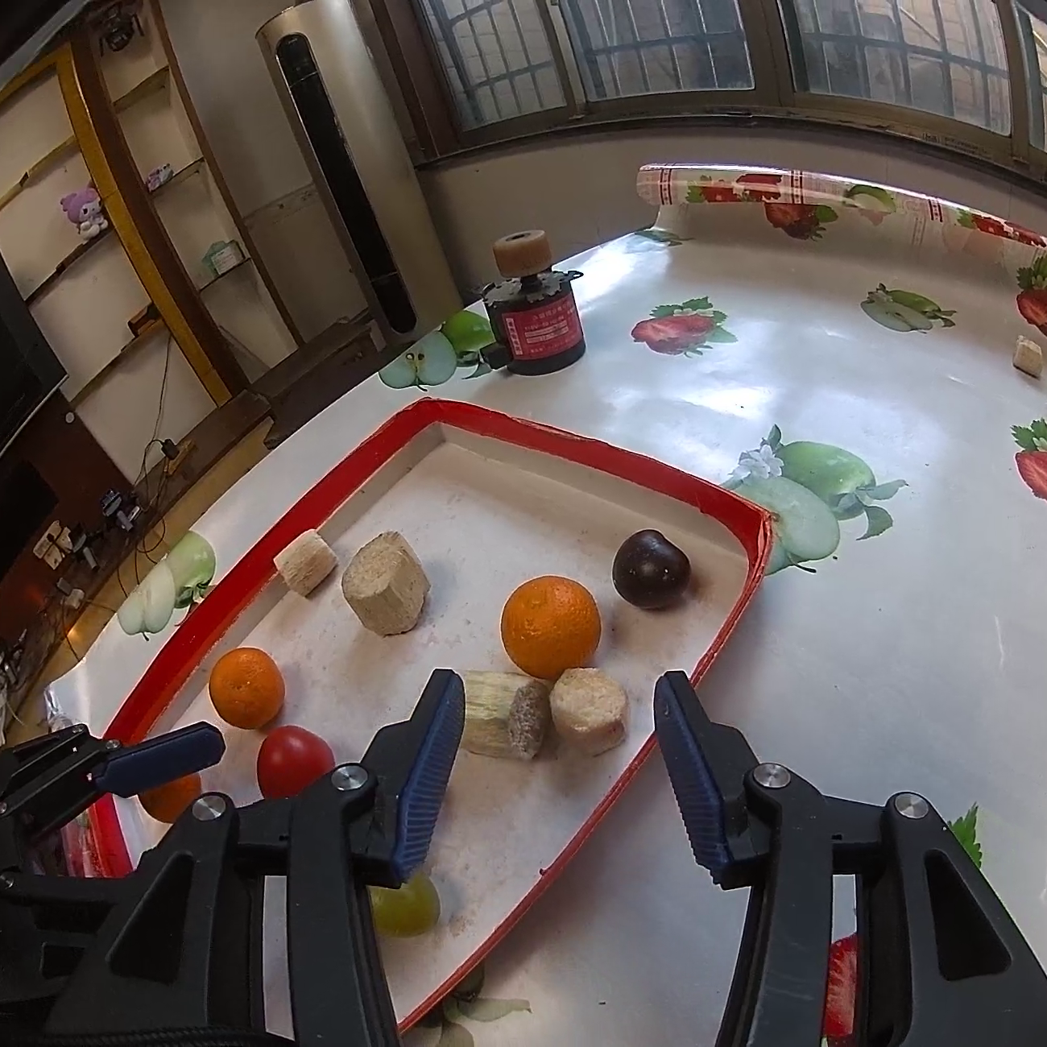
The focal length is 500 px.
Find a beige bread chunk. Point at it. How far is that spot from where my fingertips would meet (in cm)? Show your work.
Where the fingertips would meet: pixel (559, 691), depth: about 12.9 cm
Beige bread chunk: pixel (383, 579), depth: about 18.4 cm
Forward = object depth - fingertip depth = 18.4 - 12.9 = 5.5 cm
Right of the fingertips: about -6.7 cm
Down from the fingertips: about -2.7 cm
Straight-line distance = sqrt(forward^2 + right^2 + down^2) = sqrt(5.5^2 + (-6.7)^2 + (-2.7)^2) = 9.1 cm
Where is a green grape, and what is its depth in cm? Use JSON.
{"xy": [406, 910], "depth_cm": 11.4}
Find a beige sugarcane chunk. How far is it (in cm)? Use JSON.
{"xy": [509, 713], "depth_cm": 14.3}
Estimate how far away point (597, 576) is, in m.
0.197
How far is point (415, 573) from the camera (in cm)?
19.5
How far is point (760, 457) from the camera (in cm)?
22.1
